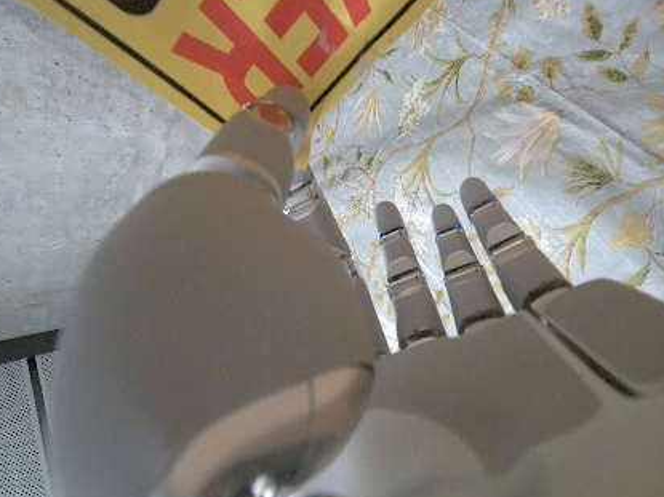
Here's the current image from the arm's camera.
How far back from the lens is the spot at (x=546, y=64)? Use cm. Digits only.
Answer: 46.7
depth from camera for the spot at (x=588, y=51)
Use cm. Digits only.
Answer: 42.6
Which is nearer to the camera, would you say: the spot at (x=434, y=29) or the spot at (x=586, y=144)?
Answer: spot at (x=586, y=144)
